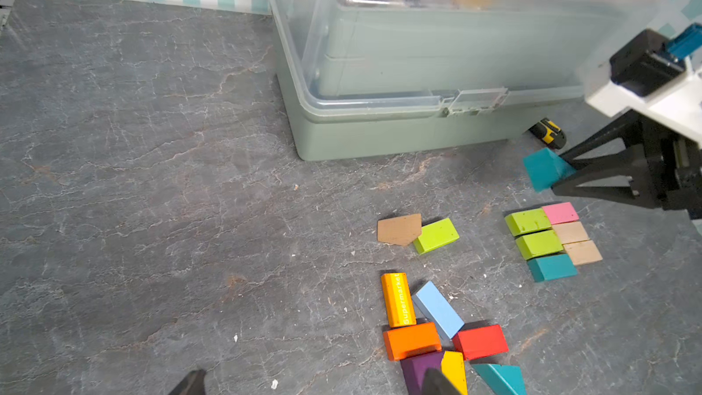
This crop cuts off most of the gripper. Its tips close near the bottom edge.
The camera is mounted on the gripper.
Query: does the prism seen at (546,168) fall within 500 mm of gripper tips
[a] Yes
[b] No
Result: [a]
